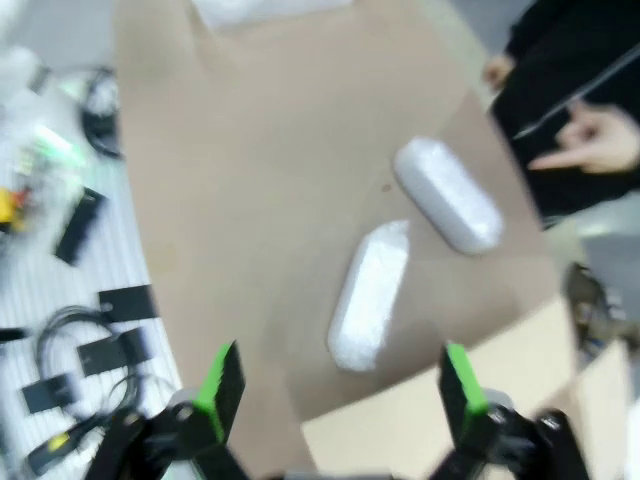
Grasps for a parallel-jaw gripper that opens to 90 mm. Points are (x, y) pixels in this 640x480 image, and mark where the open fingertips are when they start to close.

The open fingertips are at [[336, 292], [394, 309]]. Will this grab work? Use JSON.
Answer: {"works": true}

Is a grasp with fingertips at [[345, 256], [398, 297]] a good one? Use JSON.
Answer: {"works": true}

